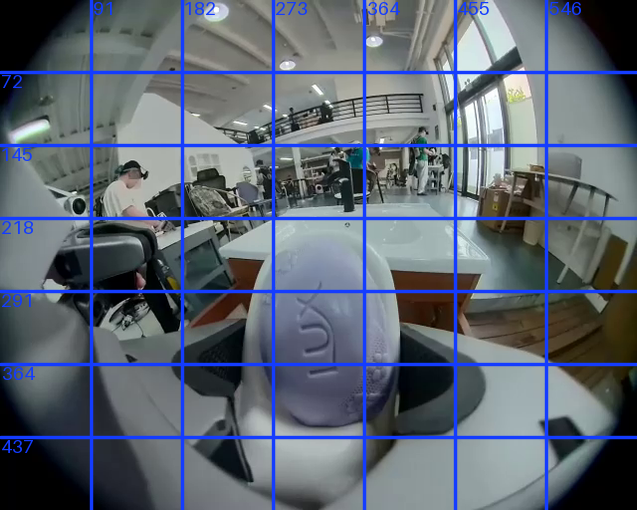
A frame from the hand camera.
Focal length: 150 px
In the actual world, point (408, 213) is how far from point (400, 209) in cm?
About 4.9 centimetres
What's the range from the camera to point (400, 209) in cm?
About 48.6 centimetres
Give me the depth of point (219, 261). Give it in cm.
About 101.3 centimetres
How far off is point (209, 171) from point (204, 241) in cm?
About 180.0 centimetres
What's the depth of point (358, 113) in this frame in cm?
About 438.6 centimetres
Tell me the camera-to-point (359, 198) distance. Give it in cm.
About 151.4 centimetres
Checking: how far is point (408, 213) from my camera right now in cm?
About 44.4 centimetres
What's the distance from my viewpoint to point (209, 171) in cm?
About 188.7 centimetres
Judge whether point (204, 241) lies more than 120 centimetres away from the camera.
No
